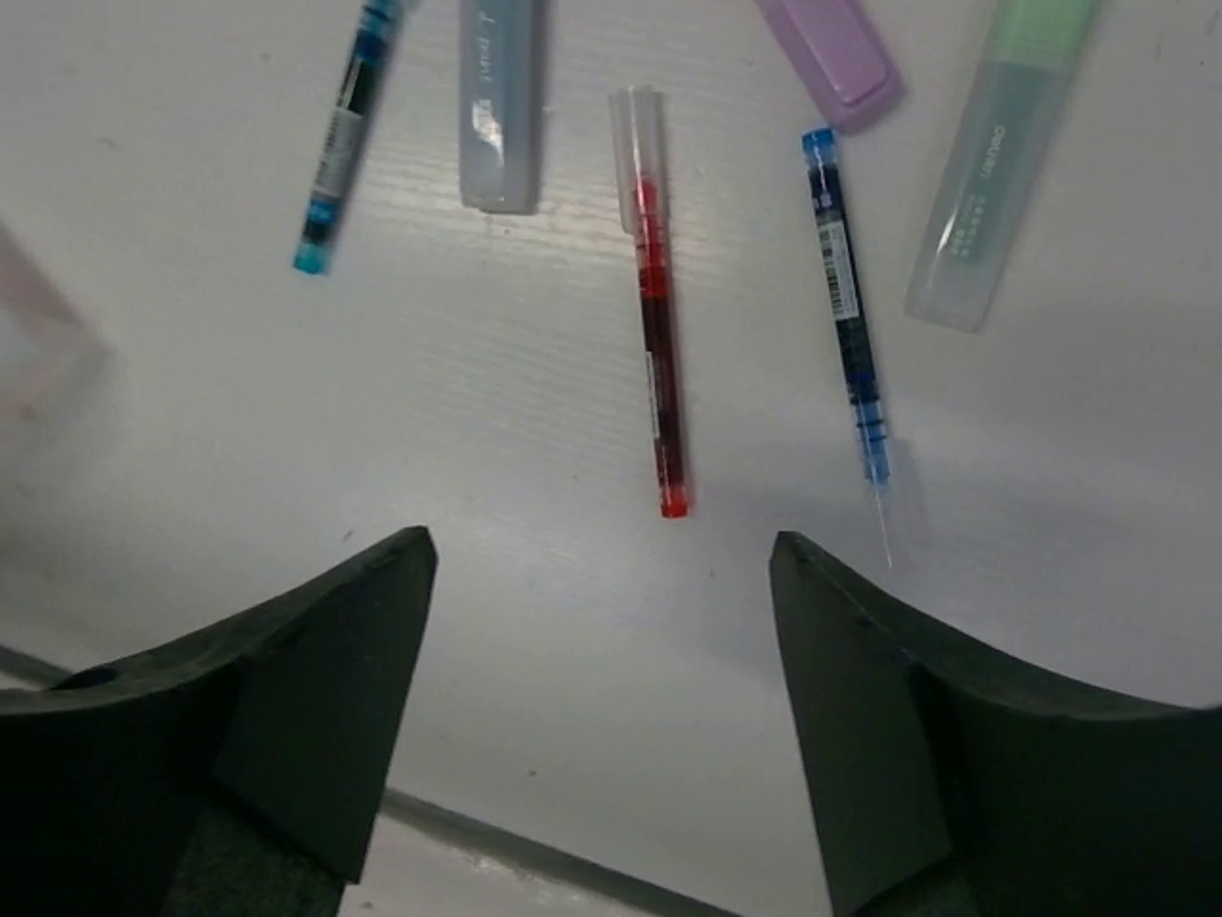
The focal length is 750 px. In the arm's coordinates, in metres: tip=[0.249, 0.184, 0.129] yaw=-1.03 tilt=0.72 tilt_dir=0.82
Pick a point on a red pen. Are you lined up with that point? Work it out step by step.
Red pen: at (655, 325)
Spot straight below the gripper: (692, 450)
Error right in the picture ~ -0.012 m
Error up in the picture ~ 0.042 m
Picture right, in the arm's axes = (cos(yaw), sin(yaw)) = (cos(-1.03), sin(-1.03)) = (0.515, -0.857)
Picture up, in the arm's axes = (-sin(yaw), cos(yaw)) = (0.857, 0.515)
Move = error right * picture right + error up * picture up = -0.012 * (0.515, -0.857) + 0.042 * (0.857, 0.515) = (0.030, 0.032) m
Goal = tip + move = (0.249, 0.184) + (0.030, 0.032) = (0.279, 0.216) m
Distance to move = sqrt(0.030**2 + 0.032**2) = 0.044 m
Lined up (within 0.02 m)? 0.044 >= 0.02, so no
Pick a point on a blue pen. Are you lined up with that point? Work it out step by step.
Blue pen: at (846, 316)
Spot straight below the gripper: (692, 450)
Error right in the picture ~ 0.049 m
Error up in the picture ~ 0.046 m
Picture right, in the arm's axes = (cos(yaw), sin(yaw)) = (cos(-1.03), sin(-1.03)) = (0.515, -0.857)
Picture up, in the arm's axes = (-sin(yaw), cos(yaw)) = (0.857, 0.515)
Move = error right * picture right + error up * picture up = 0.049 * (0.515, -0.857) + 0.046 * (0.857, 0.515) = (0.065, -0.018) m
Goal = tip + move = (0.249, 0.184) + (0.065, -0.018) = (0.314, 0.166) m
Distance to move = sqrt(0.065**2 + (-0.018)**2) = 0.067 m
Lined up (within 0.02 m)? 0.067 >= 0.02, so no
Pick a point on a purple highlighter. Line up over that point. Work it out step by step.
Purple highlighter: at (829, 46)
Spot straight below the gripper: (692, 450)
Error right in the picture ~ 0.041 m
Error up in the picture ~ 0.122 m
Picture right, in the arm's axes = (cos(yaw), sin(yaw)) = (cos(-1.03), sin(-1.03)) = (0.515, -0.857)
Picture up, in the arm's axes = (-sin(yaw), cos(yaw)) = (0.857, 0.515)
Move = error right * picture right + error up * picture up = 0.041 * (0.515, -0.857) + 0.122 * (0.857, 0.515) = (0.126, 0.028) m
Goal = tip + move = (0.249, 0.184) + (0.126, 0.028) = (0.375, 0.212) m
Distance to move = sqrt(0.126**2 + 0.028**2) = 0.129 m
Lined up to begin with (within 0.02 m)? 0.129 >= 0.02, so no
